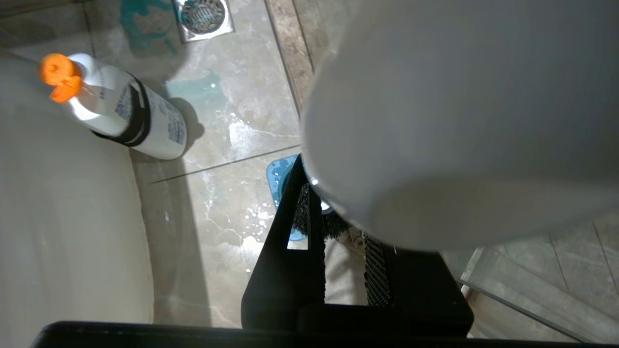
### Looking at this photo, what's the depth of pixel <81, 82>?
Its depth is about 0.284m.

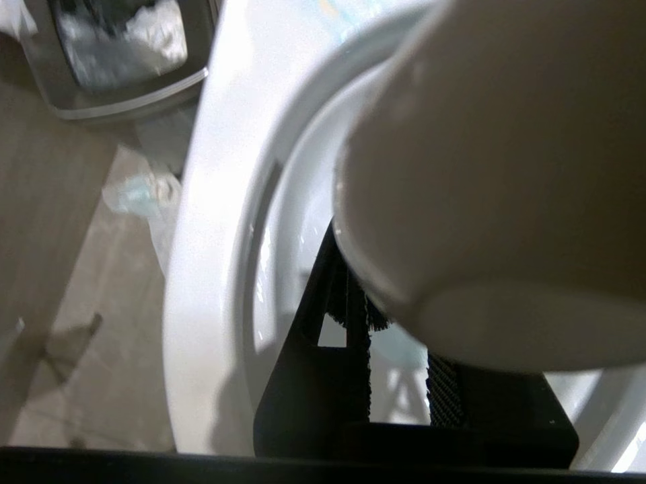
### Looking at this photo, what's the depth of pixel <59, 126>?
Its depth is about 0.589m.

